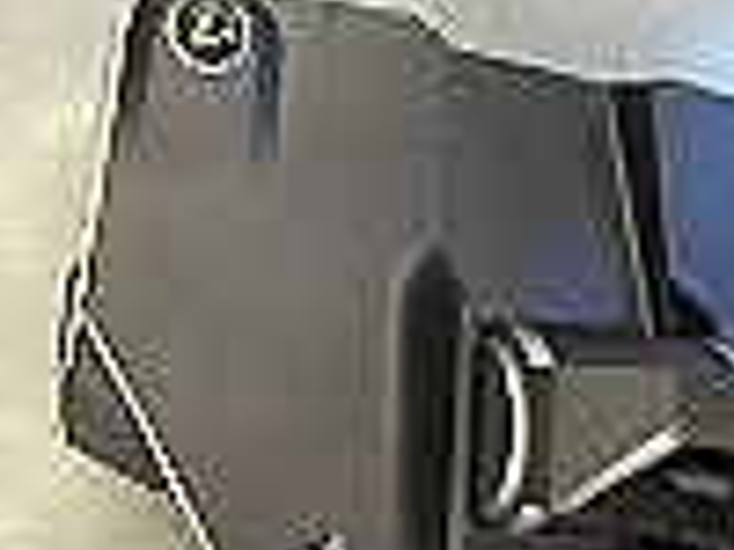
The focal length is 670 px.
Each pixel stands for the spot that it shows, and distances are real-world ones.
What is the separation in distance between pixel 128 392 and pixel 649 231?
415 millimetres

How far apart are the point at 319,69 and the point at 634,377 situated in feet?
0.987

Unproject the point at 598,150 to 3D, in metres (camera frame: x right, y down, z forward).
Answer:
(0.208, -0.113, 0.581)

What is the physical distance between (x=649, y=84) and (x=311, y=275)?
0.359 m

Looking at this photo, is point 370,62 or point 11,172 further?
point 11,172

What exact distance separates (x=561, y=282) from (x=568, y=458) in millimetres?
216

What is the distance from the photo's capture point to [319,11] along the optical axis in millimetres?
484

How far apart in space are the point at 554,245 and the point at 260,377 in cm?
26.4

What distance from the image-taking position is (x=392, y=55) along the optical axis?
1.611ft

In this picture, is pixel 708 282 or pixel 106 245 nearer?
pixel 106 245

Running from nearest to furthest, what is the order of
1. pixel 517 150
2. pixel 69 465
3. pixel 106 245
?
1. pixel 106 245
2. pixel 517 150
3. pixel 69 465

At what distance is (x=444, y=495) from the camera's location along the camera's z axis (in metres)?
0.395

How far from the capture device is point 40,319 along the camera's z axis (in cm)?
70.4

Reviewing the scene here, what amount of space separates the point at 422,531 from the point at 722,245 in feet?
1.168

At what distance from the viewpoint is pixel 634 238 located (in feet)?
1.809

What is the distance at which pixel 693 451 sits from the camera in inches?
12.85

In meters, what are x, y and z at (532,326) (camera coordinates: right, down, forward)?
(0.101, 0.031, 0.397)

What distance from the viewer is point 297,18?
0.477 m

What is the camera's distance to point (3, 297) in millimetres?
699

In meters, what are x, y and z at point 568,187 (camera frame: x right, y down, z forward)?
(0.174, -0.076, 0.557)

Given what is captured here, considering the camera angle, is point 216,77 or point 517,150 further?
point 517,150

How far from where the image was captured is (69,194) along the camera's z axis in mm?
719

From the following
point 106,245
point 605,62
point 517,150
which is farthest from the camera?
point 605,62
